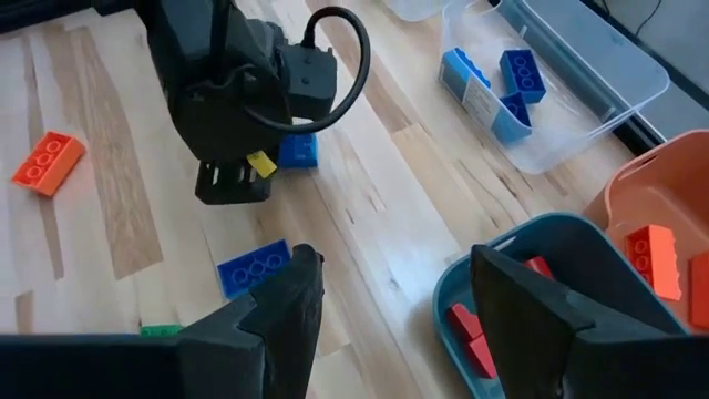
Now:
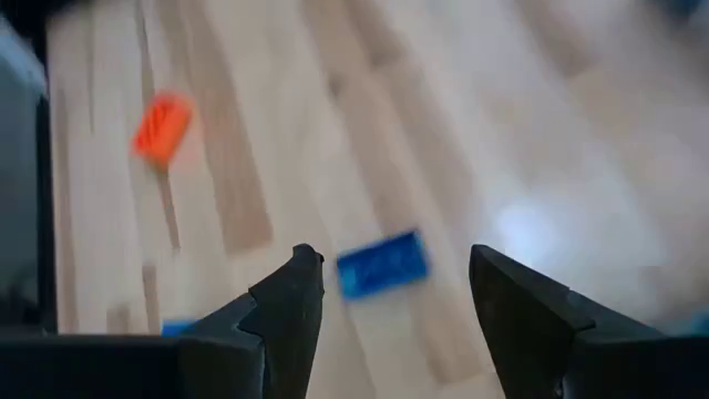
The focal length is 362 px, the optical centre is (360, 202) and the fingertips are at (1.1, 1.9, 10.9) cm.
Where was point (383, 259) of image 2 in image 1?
[259, 264]
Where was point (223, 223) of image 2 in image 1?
[111, 247]
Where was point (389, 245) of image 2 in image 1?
[267, 253]
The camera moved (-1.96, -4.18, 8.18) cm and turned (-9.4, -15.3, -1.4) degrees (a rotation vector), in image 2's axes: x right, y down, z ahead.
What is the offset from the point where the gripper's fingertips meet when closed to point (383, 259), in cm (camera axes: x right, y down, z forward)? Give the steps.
Same point in image 1: (259, 264)
Lens distortion: small
With the camera's turn undone = (259, 264) rotated by (9.4, 15.3, 1.4) degrees = (358, 201)
Shift in y = 201 − 259 = -58 px
Pixels from centre = 201 − 202 = -1 px
Depth = (focal length × move down − pixels from centre × move ahead) / shift = (362 × (-4.18) − (-1) × 8.18) / (-58) = (-1513.16 − (-8.18)) / (-58) = -1504.98 / (-58) = 25.9 cm
Right of the camera = (x − centre x) × depth / focal length = (383 − 360) × 25.9 / 362 = 1.6 cm
Down from the camera = (y − centre y) × depth / focal length = (259 − 202) × 25.9 / 362 = 4.1 cm
From the fingertips = (right, down, depth) − fingertips = (1.6, 4.1, 25.9) − (1.1, 1.9, 10.9) = (0.5, 2.2, 15.0) cm
If I closed now, would that point be between the fingertips? no
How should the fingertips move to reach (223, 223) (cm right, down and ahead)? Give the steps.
Same point in image 1: (111, 247)
Lens distortion: small
With the camera's turn undone = (111, 247) rotated by (9.4, 15.3, 1.4) degrees = (235, 181)
Shift in y = 181 − 223 = -42 px
Pixels from centre = 181 − 202 = -21 px
Depth = (focal length × move down − pixels from centre × move ahead) / shift = (362 × (-4.18) − (-21) × 8.18) / (-42) = (-1513.16 − (-171.78)) / (-42) = -1341.38 / (-42) = 31.9 cm
Right of the camera = (x − centre x) × depth / focal length = (223 − 360) × 31.9 / 362 = -12.1 cm
Down from the camera = (y − centre y) × depth / focal length = (223 − 202) × 31.9 / 362 = 1.9 cm
From the fingertips = (right, down, depth) − fingertips = (-12.1, 1.9, 31.9) − (1.1, 1.9, 10.9) = (-13.2, 0.0, 21.0) cm
If I closed now, would that point be between the fingertips? no
